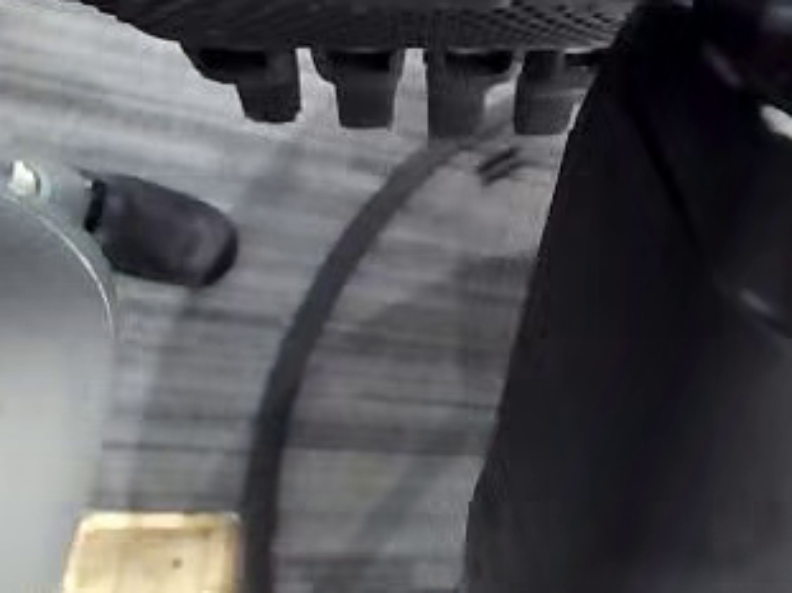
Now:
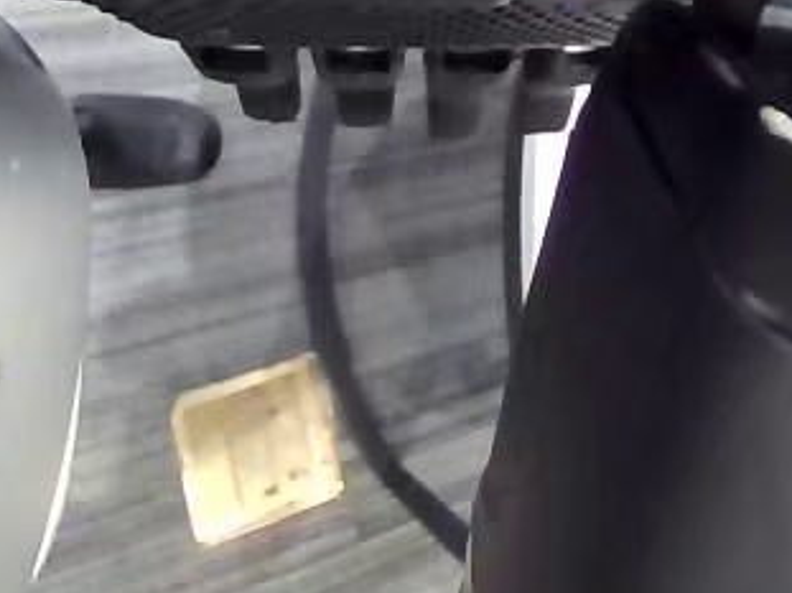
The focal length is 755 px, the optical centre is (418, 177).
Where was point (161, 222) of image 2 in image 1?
[146, 327]
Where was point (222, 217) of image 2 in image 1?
[205, 340]
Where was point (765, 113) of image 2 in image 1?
on the gripper
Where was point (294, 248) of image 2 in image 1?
[261, 394]
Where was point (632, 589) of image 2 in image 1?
on the gripper
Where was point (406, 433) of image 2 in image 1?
out of view
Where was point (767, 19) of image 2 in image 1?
on the gripper
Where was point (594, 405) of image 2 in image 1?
on the gripper
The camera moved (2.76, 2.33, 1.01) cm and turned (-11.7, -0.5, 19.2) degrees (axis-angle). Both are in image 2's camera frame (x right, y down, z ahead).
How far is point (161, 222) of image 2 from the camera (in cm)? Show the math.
Match in image 1: (146, 327)
Lens distortion: small
With the camera's turn undone = (146, 327) rotated by (11.7, 0.5, -19.2) degrees = (199, 250)
Shift in x = 199 - 161 = 38 px
Pixels from centre = 199 - 418 = -219 px
Depth = (focal length * move right - pixels from centre * move ahead) / shift = (755 * 2.76 - (-219) * 1.01) / 38 = (2083.8 - (-221.19)) / 38 = 2304.99 / 38 = 60.7 cm
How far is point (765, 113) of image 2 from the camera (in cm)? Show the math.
Match in image 1: it moves with the camera, so can't triangulate
Estimated depth ≈ 4.7 cm
